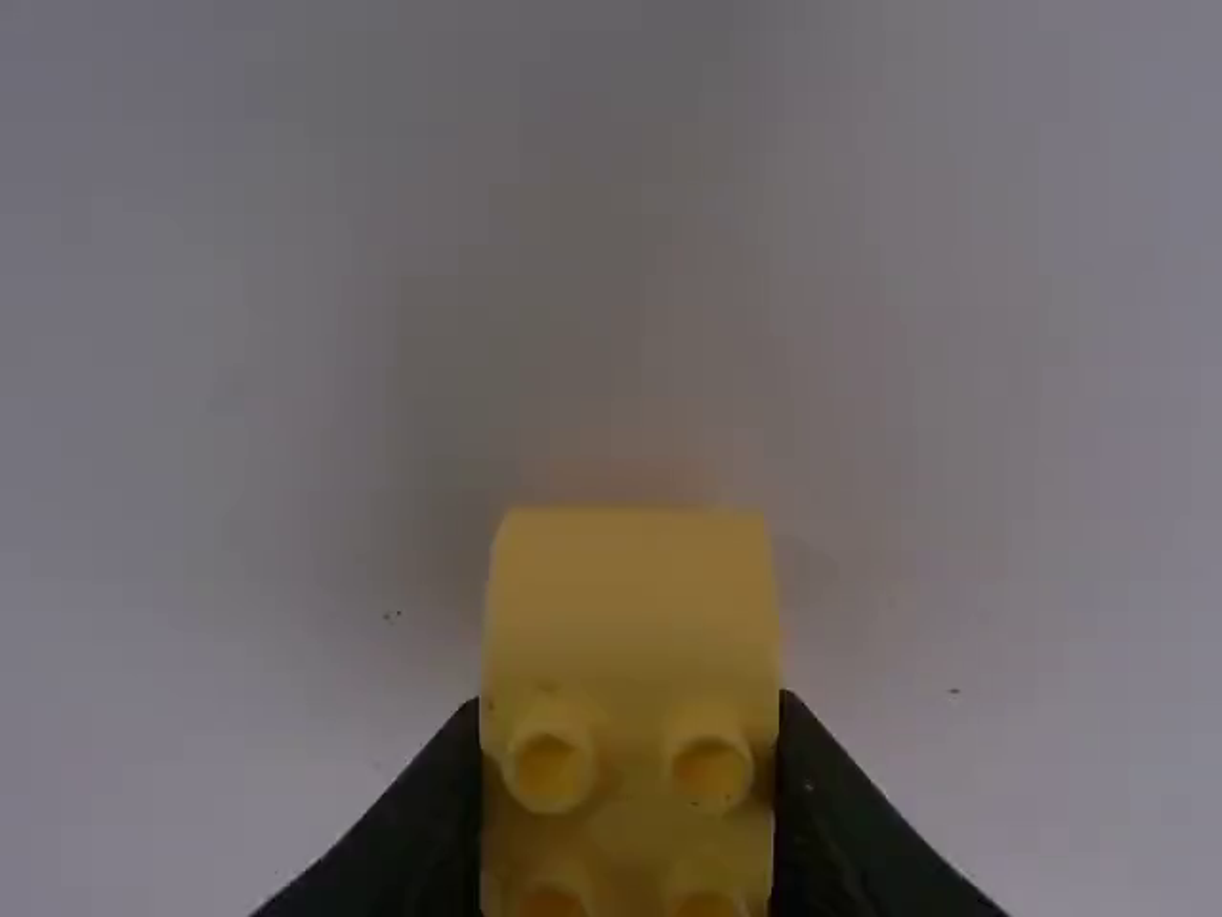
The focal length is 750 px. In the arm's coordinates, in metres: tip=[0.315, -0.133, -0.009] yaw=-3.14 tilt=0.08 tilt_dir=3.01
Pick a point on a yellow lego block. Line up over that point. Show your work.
Yellow lego block: pixel (631, 702)
Where the gripper would land: (631, 736)
Gap right in the image ≈ -0.001 m
Gap up in the image ≈ 0.015 m
Image right, in the arm's axes = (cos(yaw), sin(yaw)) = (cos(-3.14), sin(-3.14)) = (-1.000, -0.002)
Image up, in the arm's axes = (-sin(yaw), cos(yaw)) = (0.002, -1.000)
Move = gap right × image right + gap up × image up = -0.001 × (-1.000, -0.002) + 0.015 × (0.002, -1.000) = (0.001, -0.015) m
Target = tip + move = (0.315, -0.133) + (0.001, -0.015) = (0.316, -0.148) m
Distance to move = √(0.001² + (-0.015)²) = 0.015 m
Lined up before the move (within 0.02 m)? 0.015 < 0.02, so yes
